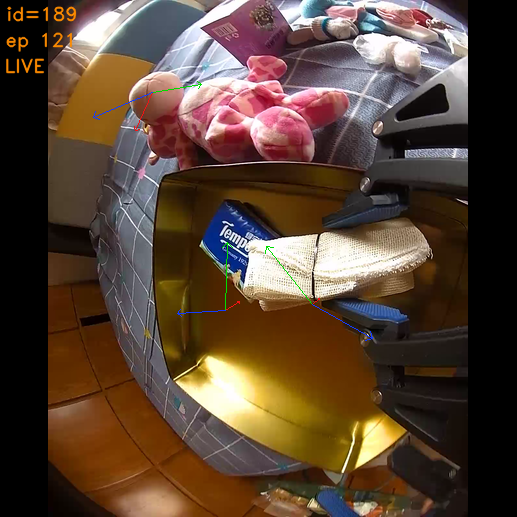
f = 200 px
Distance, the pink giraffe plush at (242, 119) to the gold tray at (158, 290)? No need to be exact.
approx. 19 cm

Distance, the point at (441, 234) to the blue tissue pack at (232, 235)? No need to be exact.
approx. 16 cm

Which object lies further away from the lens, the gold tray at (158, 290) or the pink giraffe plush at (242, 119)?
the gold tray

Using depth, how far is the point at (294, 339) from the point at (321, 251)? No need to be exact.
approx. 10 cm

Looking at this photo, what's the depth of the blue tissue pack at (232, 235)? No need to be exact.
approx. 15 cm

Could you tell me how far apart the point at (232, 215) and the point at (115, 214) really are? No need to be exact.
approx. 48 cm

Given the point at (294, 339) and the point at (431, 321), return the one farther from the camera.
the point at (294, 339)

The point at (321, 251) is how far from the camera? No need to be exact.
approx. 11 cm

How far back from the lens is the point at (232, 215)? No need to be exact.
approx. 16 cm

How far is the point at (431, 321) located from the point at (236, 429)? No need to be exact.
approx. 24 cm

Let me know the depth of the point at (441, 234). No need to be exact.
approx. 11 cm

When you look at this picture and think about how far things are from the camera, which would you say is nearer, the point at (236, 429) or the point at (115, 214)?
the point at (236, 429)

